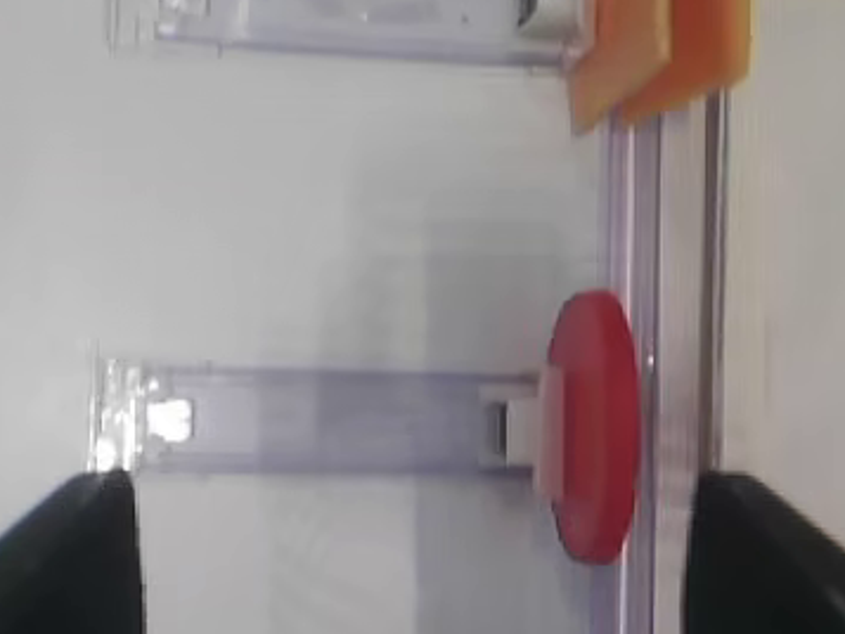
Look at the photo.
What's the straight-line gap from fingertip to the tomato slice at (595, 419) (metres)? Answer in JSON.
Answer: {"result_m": 0.205}
